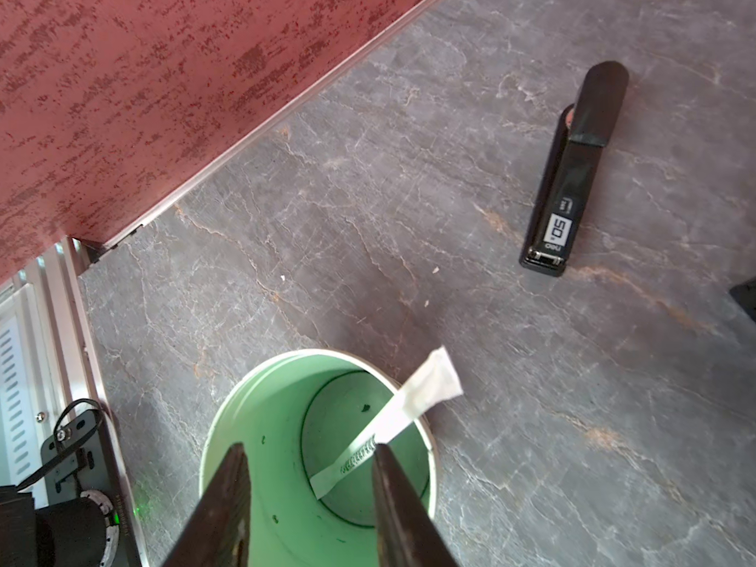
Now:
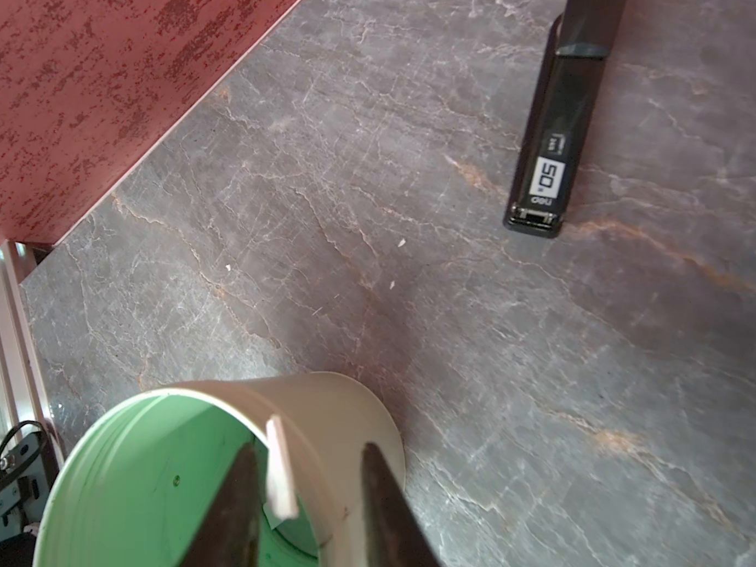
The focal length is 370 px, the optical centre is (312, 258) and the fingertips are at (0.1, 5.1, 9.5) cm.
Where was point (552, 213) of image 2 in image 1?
[560, 257]
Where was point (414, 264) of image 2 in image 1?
[445, 288]
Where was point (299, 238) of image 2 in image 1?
[347, 259]
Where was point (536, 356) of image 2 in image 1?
[542, 368]
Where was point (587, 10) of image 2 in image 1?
[591, 109]
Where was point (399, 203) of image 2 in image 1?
[434, 238]
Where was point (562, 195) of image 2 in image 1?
[568, 244]
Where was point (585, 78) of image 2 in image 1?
[589, 160]
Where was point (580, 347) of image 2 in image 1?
[577, 363]
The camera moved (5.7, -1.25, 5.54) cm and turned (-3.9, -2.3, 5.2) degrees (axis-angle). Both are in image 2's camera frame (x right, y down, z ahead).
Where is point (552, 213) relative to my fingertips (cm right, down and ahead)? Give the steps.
Same point in image 1: (560, 257)
Lens distortion: small
Without the rotation = (560, 257) rotated by (3.9, 2.3, -5.2) degrees = (581, 207)
Parallax in x = 581 - 552 = 29 px
Pixels from centre = 581 - 312 = 269 px
Depth = (focal length · move right - pixels from centre · move ahead) / parallax = (370 · 5.7 - 269 · 5.54) / 29 = (2109 - 1490.26) / 29 = 618.74 / 29 = 21.3 cm
Right of the camera ≈ 13.9 cm
Down from the camera ≈ -2.4 cm
Offset = (right, down, depth) - fingertips = (13.9, -2.4, 21.3) - (0.1, 5.1, 9.5) = (13.8, -7.5, 11.8) cm
If I closed now, would that point be between the fingertips? no
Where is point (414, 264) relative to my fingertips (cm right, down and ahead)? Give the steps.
Same point in image 1: (445, 288)
Lens distortion: small
Without the rotation = (445, 288) rotated by (3.9, 2.3, -5.2) degrees = (463, 250)
Parallax in x = 463 - 414 = 49 px
Pixels from centre = 463 - 312 = 151 px
Depth = (focal length · move right - pixels from centre · move ahead) / parallax = (370 · 5.7 - 151 · 5.54) / 49 = (2109 - 836.54) / 49 = 1272.46 / 49 = 26.0 cm
Right of the camera = (x - centre x) · depth / focal length = (414 - 312) · 26.0 / 370 = 7.2 cm
Down from the camera = (y - centre y) · depth / focal length = (264 - 258) · 26.0 / 370 = 0.4 cm
Offset = (right, down, depth) - fingertips = (7.2, 0.4, 26.0) - (0.1, 5.1, 9.5) = (7.1, -4.7, 16.5) cm
If I closed now, would that point be between the fingertips? no
